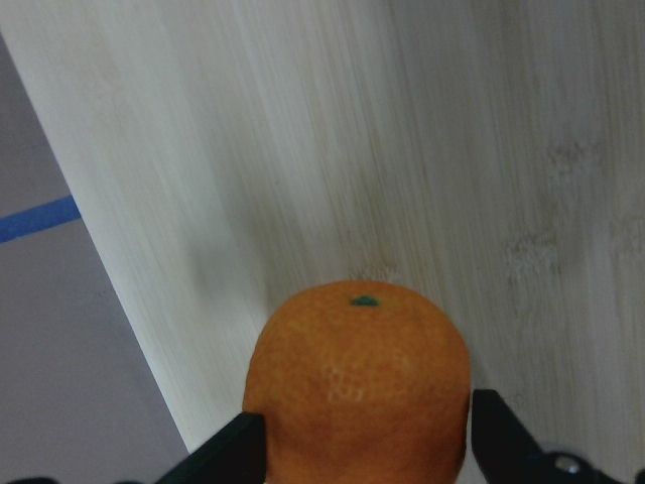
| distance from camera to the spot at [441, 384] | 130 millimeters |
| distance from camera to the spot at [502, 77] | 148 millimeters |
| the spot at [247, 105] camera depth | 151 millimeters |
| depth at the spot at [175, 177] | 160 millimeters |
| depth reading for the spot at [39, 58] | 148 millimeters |
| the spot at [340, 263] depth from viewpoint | 169 millimeters |
